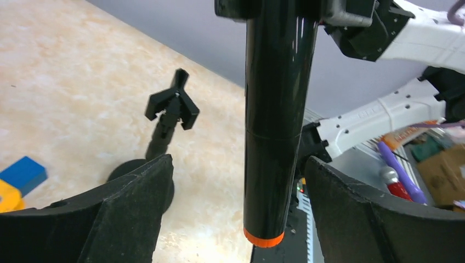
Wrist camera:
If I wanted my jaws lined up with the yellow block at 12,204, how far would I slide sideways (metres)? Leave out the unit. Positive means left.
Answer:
+0.275
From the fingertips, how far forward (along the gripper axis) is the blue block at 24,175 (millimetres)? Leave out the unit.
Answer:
74
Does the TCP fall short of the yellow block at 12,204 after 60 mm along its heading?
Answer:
no
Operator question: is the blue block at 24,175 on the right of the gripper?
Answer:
no
